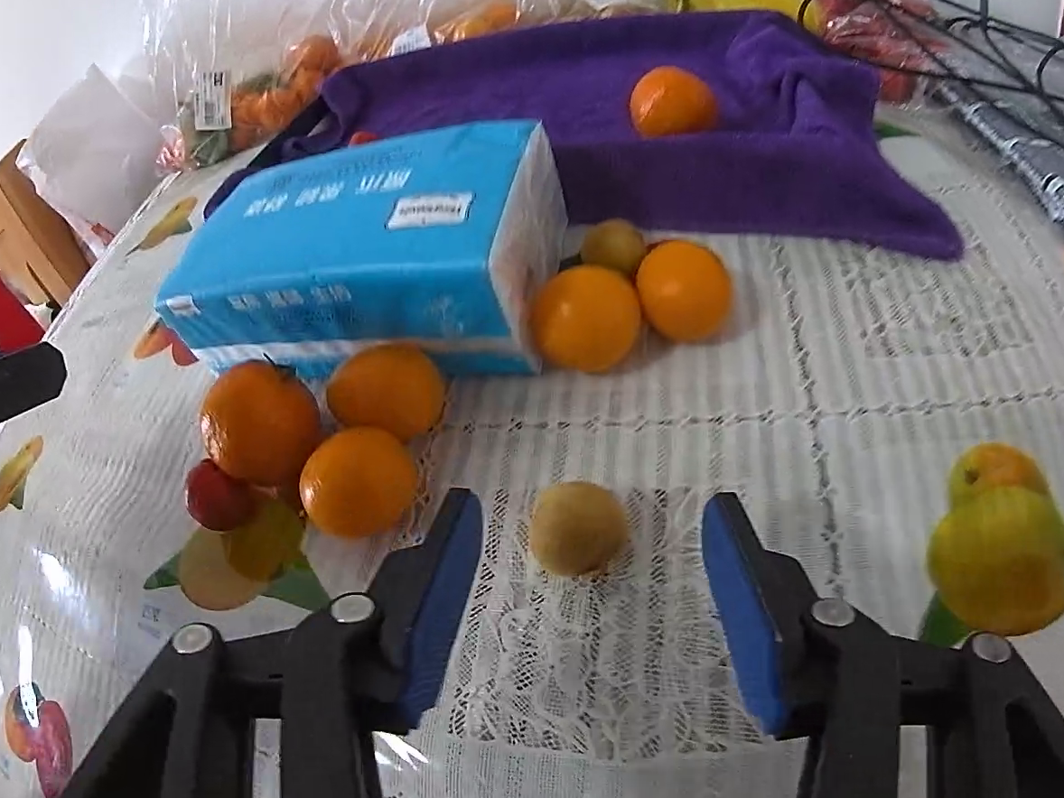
<question>how wide would u say the small yellow fruit is
Answer in a sentence.</question>
<answer>The physical width of the small yellow fruit comes out to 0.026 meters.</answer>
<question>I'm wondering how far the counter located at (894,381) is from the blue tissue pack located at (370,254). Answer in a sentence.</question>
<answer>Measured point to point, the blue tissue pack and the counter are 0.172 meters apart.</answer>
<question>Between the small yellow fruit and the blue tissue pack, what's closest to the camera? Answer in a sentence.</question>
<answer>Comparing how far the small yellow fruit and the blue tissue pack are from the camera, the nearer is the small yellow fruit.</answer>
<question>Depth to the counter, please. Answer in a sentence.</question>
<answer>Along the camera's viewing axis, the counter is 0.166 meters out.</answer>
